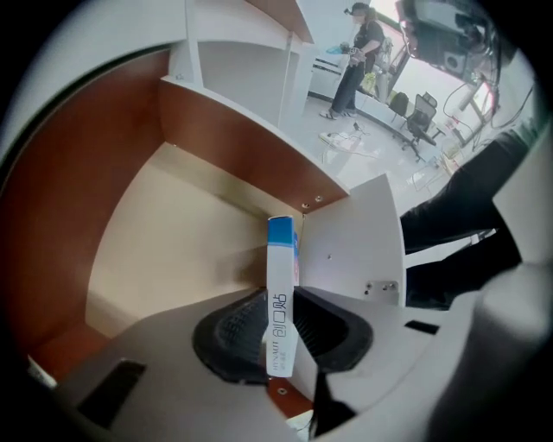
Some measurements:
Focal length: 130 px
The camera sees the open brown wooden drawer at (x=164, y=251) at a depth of 12.5 cm.
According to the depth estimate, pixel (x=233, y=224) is 18.3 cm from the camera.
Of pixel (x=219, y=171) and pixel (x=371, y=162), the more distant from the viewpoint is pixel (x=371, y=162).
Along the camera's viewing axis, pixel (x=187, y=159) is 16.3 cm out.
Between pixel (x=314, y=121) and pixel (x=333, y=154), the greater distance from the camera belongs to pixel (x=314, y=121).
